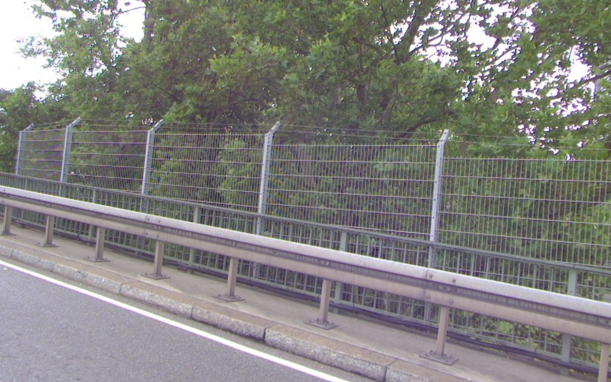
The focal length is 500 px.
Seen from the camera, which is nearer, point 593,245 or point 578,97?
point 593,245

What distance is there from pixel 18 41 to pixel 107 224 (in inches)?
639

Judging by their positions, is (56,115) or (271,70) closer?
(271,70)

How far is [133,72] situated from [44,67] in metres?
8.46

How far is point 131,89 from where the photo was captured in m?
12.6

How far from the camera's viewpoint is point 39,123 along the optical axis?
53.0 ft

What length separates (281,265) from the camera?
5553 millimetres

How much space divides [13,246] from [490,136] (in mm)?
7396

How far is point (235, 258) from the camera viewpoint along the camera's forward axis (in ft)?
19.7

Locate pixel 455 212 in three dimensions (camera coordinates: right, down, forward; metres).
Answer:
(1.98, 0.27, 6.48)

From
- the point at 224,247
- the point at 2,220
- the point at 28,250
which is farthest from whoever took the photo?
the point at 2,220

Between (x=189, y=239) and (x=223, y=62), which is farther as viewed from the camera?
(x=223, y=62)

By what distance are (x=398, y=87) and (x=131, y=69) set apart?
817cm

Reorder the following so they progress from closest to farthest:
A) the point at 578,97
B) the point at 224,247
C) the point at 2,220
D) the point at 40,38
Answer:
1. the point at 224,247
2. the point at 578,97
3. the point at 2,220
4. the point at 40,38

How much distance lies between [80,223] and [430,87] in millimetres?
5534

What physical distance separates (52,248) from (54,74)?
12.4 metres

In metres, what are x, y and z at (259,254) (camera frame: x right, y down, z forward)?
(-0.53, 0.71, 5.78)

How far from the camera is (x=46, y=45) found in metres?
18.8

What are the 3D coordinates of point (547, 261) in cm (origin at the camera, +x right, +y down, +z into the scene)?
(283, 79, 572)

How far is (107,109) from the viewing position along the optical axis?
522 inches

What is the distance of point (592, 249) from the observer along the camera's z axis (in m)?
5.32

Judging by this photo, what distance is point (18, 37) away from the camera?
19.8 metres

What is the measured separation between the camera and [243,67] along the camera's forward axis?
29.6 feet
